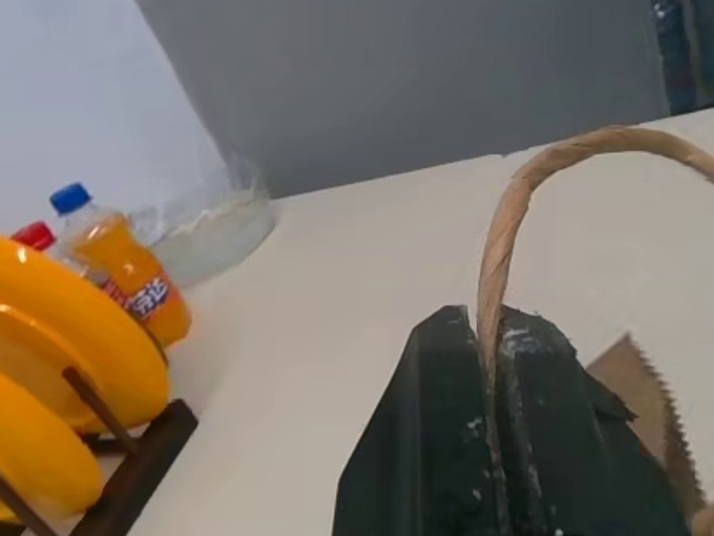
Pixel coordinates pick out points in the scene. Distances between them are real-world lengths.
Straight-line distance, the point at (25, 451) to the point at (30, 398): 0.033 meters.
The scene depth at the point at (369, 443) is 0.071 meters.
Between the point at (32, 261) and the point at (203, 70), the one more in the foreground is the point at (32, 261).
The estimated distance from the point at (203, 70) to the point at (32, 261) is 0.474 meters.
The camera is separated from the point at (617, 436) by 0.065 meters.
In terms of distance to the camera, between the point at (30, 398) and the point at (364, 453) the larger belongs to the point at (30, 398).
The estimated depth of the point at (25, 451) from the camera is 0.358 meters.
